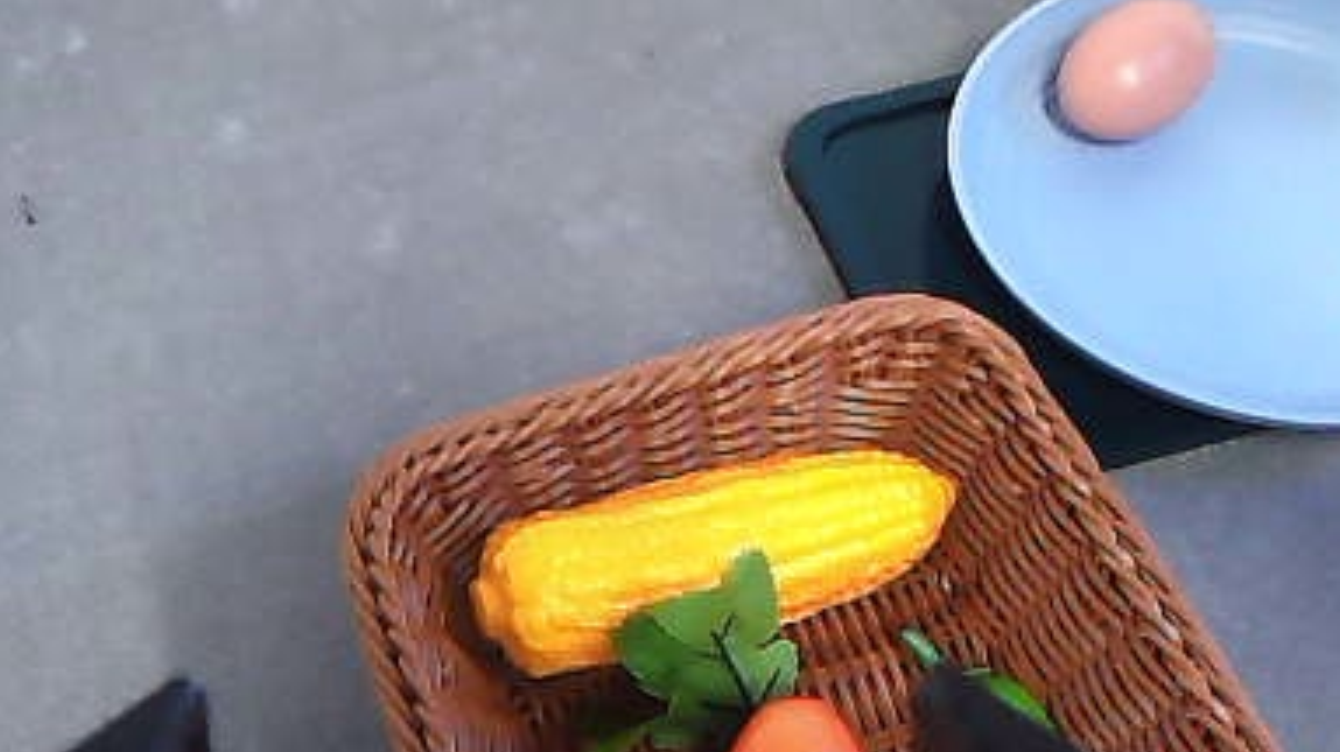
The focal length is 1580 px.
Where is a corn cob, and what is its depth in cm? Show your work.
Pixel: (841, 522)
Edges: (478, 606), (953, 499)
Apparent span = √((953 − 478)² + (606 − 499)²) = 487 px
Actual span ≈ 13.7 cm
Distance = focal length × actual span ÷ apparent span = 1580 × 13.7 ÷ 487 = 44.4 cm
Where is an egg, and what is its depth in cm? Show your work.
Pixel: (1138, 68)
Edges: (1060, 118), (1208, 19)
Apparent span = √((1208 − 1060)² + (118 − 19)²) = 178 px
Actual span ≈ 5.9 cm
Distance = focal length × actual span ÷ apparent span = 1580 × 5.9 ÷ 178 = 52.4 cm
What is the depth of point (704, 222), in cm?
56.7
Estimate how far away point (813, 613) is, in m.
0.45
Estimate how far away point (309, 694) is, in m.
0.47
